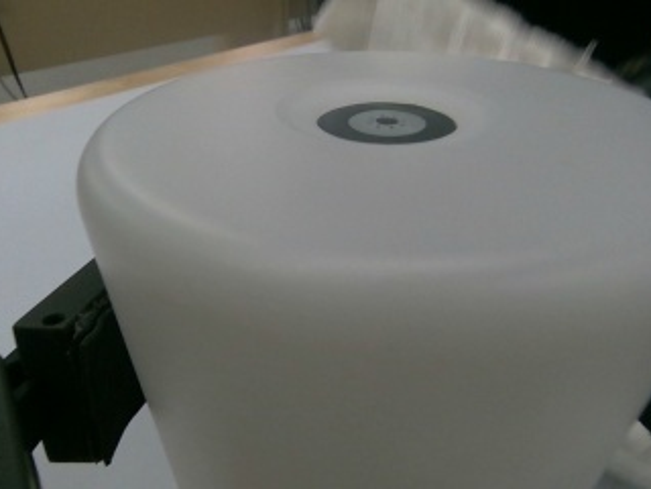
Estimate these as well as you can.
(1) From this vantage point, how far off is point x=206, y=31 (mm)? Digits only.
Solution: 1639
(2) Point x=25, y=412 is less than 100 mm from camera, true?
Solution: Yes.
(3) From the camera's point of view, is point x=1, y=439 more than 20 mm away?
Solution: Yes.
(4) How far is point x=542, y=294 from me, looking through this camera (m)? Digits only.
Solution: 0.047
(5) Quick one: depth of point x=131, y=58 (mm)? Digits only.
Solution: 1510
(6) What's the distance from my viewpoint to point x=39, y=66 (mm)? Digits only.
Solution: 1338
